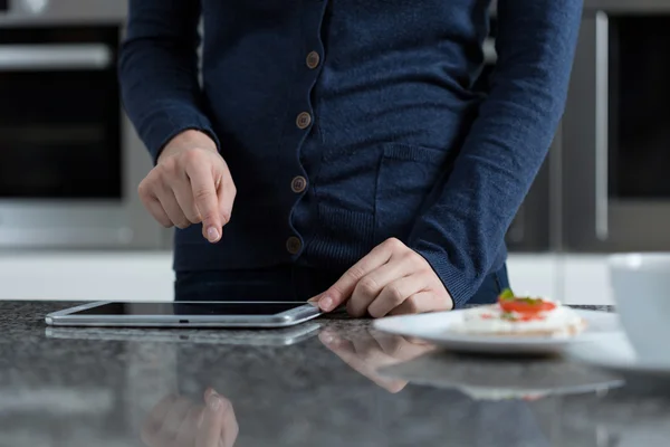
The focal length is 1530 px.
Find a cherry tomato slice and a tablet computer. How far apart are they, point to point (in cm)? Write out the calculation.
Cherry tomato slice: pixel (526, 306), depth ≈ 116.3 cm
Tablet computer: pixel (188, 315), depth ≈ 132.5 cm
Difference in the image plane ≈ 27.3 cm
Depth difference = 132.5 - 116.3 = 16.2 cm
Total distance = √(difference in the image plane² + depth difference²) = √(27.3² + 16.2²) = 31.7 cm
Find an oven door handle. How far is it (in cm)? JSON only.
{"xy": [602, 123], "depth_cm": 293.2}
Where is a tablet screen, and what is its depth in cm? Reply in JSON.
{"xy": [189, 308], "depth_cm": 139.2}
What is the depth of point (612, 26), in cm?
293.5
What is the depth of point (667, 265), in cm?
104.9
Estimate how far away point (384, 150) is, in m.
1.741
